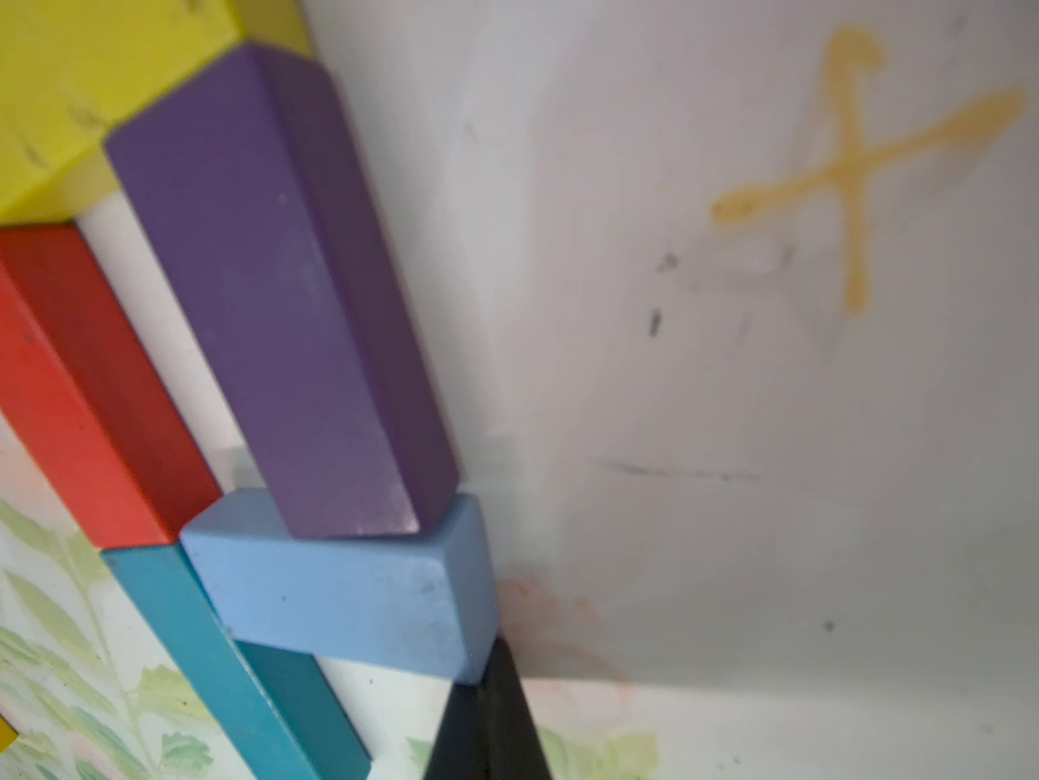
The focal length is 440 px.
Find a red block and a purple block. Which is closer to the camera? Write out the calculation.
Red block: pixel (21, 299), depth ~ 7.3 cm
Purple block: pixel (237, 166), depth ~ 5.2 cm
Compare the depths: 5.2 < 7.3
Answer: purple block
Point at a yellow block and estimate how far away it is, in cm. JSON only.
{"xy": [3, 85], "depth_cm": 5.7}
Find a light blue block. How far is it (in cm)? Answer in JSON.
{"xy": [393, 599], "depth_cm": 7.3}
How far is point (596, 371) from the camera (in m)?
0.063
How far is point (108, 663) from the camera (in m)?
0.168
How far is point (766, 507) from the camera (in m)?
0.063
